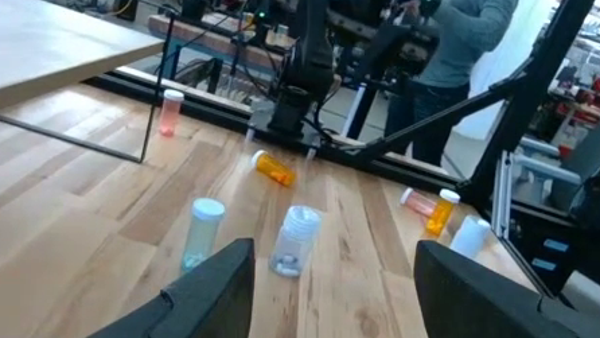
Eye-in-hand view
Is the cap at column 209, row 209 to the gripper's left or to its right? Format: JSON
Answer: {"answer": "left"}
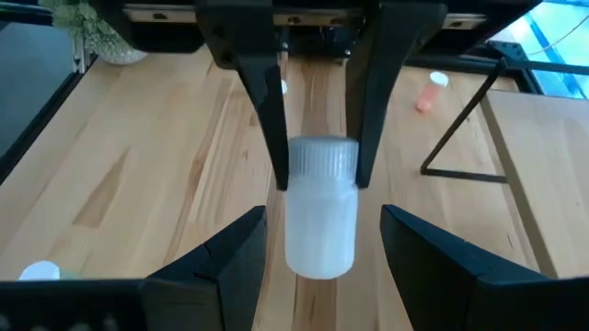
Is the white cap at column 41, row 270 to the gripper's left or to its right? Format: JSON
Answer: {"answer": "left"}
